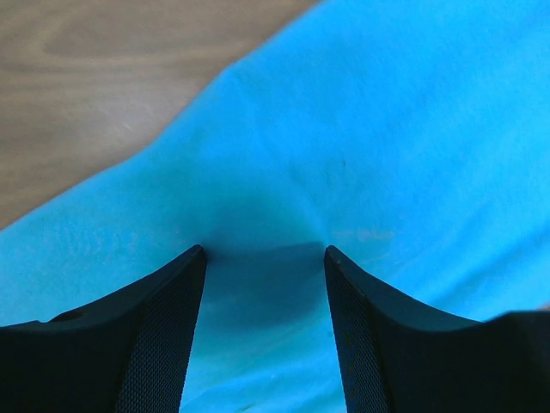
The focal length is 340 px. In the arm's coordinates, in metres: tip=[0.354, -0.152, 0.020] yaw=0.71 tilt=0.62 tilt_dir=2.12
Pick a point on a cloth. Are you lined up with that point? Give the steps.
Cloth: at (381, 132)
Where the gripper would land if lowered straight down: (262, 253)
Offset right in the picture: about 0.050 m
Offset up in the picture: about 0.052 m
Picture right, in the arm's axes = (cos(yaw), sin(yaw)) = (cos(0.71), sin(0.71)) = (0.758, 0.652)
Picture up, in the arm's axes = (-sin(yaw), cos(yaw)) = (-0.652, 0.758)
Move = offset right * picture right + offset up * picture up = 0.050 * (0.758, 0.652) + 0.052 * (-0.652, 0.758) = (0.004, 0.072) m
Goal = tip + move = (0.354, -0.152) + (0.004, 0.072) = (0.358, -0.080) m
Length of the move = sqrt(0.004^2 + 0.072^2) = 0.072 m
Lined up (within 0.02 m)? 0.072 >= 0.02, so no
